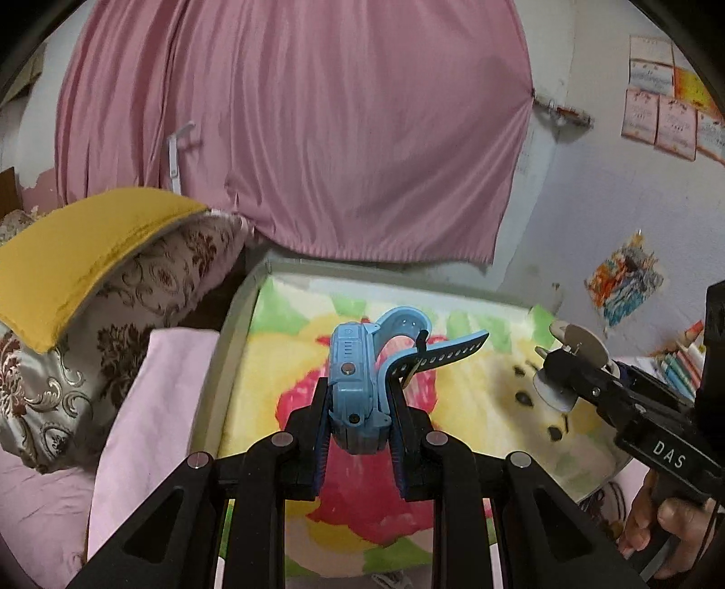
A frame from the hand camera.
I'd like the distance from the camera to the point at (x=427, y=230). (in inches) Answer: 49.0
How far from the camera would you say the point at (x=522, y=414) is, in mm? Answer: 202
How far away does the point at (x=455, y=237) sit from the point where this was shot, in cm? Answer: 127.4
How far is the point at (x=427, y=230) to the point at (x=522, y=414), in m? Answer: 1.165
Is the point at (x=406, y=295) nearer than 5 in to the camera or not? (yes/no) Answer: No
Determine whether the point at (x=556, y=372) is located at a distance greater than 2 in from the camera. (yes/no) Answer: Yes
